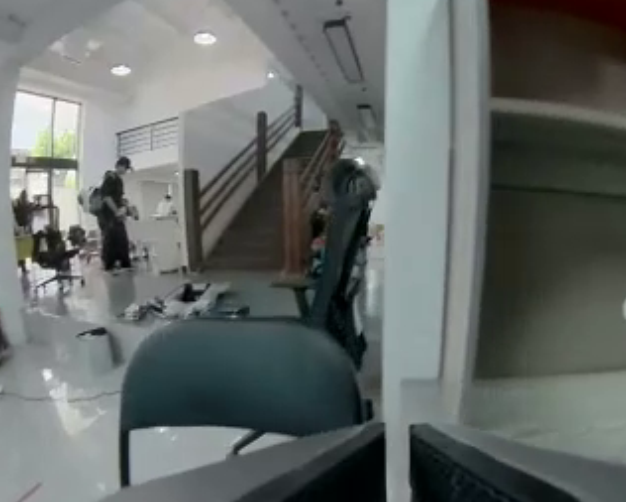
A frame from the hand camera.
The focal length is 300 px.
Need the farther of point 426,209 and point 230,129 from the camera. Answer: point 230,129
Which has the lower depth value, point 210,165 or point 527,439? Answer: point 527,439
What is the range offset of point 292,284 behind point 333,276? (Unit: m) Leave out the unit. Answer: 0.530
Check whether the distance from the camera to point 220,332 exceeds 0.97 m. Yes or no? Answer: no
Judging from the image, how far is point 210,165 from point 426,209? (Unit: m) Leave out the unit. Answer: 4.396
